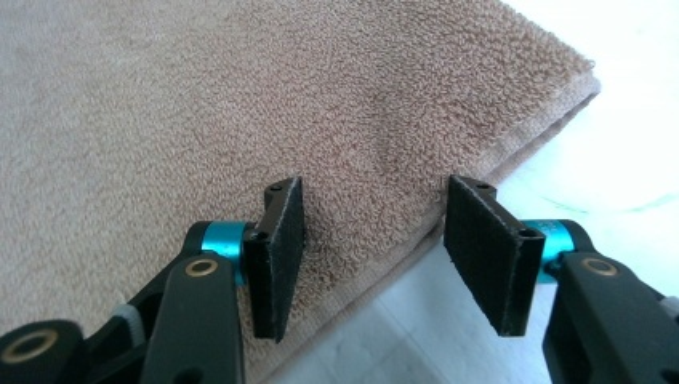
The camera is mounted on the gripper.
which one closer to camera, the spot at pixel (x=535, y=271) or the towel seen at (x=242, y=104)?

spot at pixel (x=535, y=271)

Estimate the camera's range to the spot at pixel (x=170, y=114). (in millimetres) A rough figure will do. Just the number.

136

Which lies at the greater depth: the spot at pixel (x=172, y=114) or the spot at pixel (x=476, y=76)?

spot at pixel (x=172, y=114)

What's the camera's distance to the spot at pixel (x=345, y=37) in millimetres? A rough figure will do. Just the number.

137

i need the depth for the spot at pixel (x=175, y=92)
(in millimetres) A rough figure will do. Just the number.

143

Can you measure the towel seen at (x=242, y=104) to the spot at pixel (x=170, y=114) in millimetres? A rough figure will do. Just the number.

31

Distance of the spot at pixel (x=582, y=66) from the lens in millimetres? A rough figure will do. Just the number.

107

